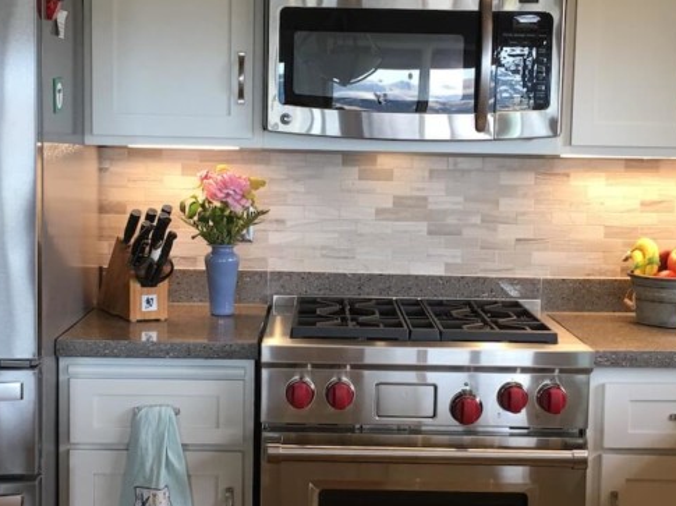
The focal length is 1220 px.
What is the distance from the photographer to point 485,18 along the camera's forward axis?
10.2ft

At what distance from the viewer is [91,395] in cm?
291

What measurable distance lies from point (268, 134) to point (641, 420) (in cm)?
119

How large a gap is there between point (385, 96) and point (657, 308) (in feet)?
3.02

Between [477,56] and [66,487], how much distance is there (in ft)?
4.87

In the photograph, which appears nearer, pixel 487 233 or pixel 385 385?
pixel 385 385

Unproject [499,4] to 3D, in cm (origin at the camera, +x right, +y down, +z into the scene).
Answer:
(41, -63, 313)

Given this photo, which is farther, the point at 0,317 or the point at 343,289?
the point at 343,289

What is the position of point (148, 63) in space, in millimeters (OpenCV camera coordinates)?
(-491, -491, 3173)

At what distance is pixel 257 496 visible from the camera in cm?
292

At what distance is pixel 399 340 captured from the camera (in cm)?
290

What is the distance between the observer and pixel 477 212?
3545 millimetres

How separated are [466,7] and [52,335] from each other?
1.32 metres

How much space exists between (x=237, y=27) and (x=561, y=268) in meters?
1.17

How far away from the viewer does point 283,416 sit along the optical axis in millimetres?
2881

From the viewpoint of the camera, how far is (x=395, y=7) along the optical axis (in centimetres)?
313

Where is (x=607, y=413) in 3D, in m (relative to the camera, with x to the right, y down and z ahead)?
(0.65, 0.39, 2.93)

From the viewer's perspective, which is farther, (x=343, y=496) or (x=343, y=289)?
(x=343, y=289)

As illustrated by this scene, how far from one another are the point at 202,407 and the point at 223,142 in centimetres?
73

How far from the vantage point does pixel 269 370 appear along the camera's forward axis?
2.86 meters

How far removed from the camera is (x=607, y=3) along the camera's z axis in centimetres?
317
